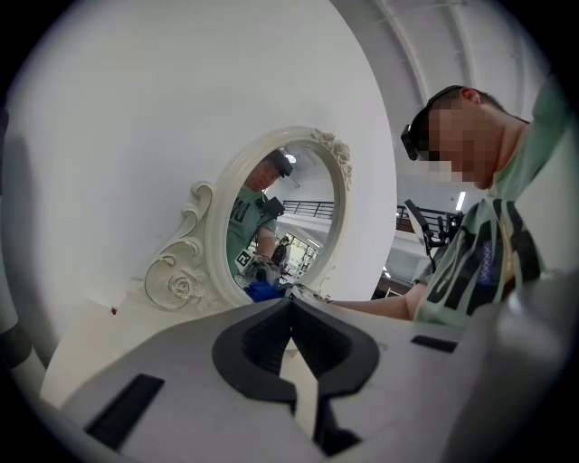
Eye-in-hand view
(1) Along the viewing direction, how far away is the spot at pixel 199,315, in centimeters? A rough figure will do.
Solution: Close to 29 cm.
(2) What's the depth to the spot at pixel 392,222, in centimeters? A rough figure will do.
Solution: Around 149 cm.
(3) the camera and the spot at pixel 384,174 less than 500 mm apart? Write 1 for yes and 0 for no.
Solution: 0
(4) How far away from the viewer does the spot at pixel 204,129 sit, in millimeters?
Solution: Around 231 mm.
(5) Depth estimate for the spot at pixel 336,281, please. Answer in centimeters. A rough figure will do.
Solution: Somewhere near 70 cm.
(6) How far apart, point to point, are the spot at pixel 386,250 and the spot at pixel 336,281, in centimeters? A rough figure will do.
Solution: Approximately 127 cm.
